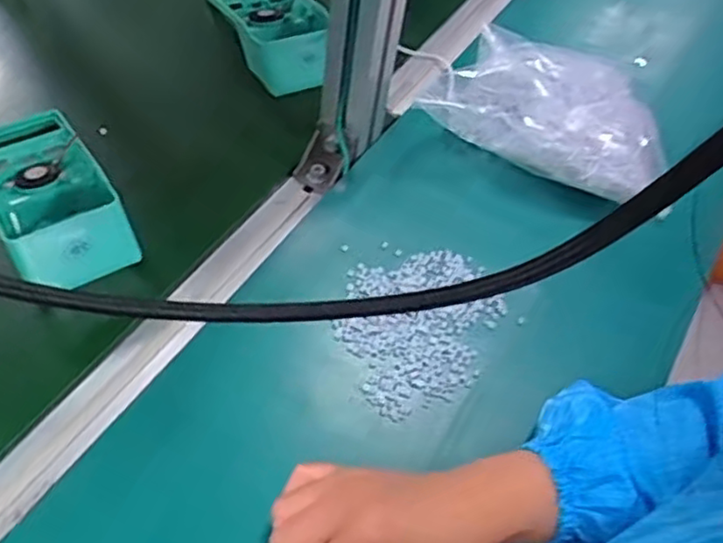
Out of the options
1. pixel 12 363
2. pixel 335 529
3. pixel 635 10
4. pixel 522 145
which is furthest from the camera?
pixel 635 10

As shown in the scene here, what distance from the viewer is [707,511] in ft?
1.25

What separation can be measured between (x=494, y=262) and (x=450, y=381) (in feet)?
0.37

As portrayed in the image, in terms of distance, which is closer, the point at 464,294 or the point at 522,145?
the point at 464,294

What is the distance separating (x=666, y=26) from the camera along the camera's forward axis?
2.489 ft

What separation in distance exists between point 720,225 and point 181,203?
48.7 centimetres

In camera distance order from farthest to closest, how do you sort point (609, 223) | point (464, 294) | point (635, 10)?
1. point (635, 10)
2. point (464, 294)
3. point (609, 223)

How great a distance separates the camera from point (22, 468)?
41.7cm

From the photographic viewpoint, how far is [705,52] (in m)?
0.79

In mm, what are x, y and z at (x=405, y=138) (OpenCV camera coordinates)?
(39, -118, 605)

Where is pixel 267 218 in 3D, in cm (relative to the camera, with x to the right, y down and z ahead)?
(-7.5, -4.2, 54.5)

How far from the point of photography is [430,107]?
22.09 inches

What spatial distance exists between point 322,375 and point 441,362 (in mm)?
88

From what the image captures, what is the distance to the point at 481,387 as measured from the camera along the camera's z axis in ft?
1.60

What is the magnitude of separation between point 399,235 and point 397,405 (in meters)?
0.14

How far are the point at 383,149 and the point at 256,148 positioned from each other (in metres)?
0.12

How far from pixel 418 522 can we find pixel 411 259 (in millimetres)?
222

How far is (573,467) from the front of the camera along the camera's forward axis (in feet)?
1.32

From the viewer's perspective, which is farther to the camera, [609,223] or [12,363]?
[12,363]

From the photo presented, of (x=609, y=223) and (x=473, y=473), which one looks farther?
(x=473, y=473)

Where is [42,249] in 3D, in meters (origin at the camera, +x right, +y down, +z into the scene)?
(-0.216, -0.015, 0.461)

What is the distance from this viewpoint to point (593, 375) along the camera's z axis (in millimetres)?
568

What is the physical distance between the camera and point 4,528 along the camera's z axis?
40.3cm
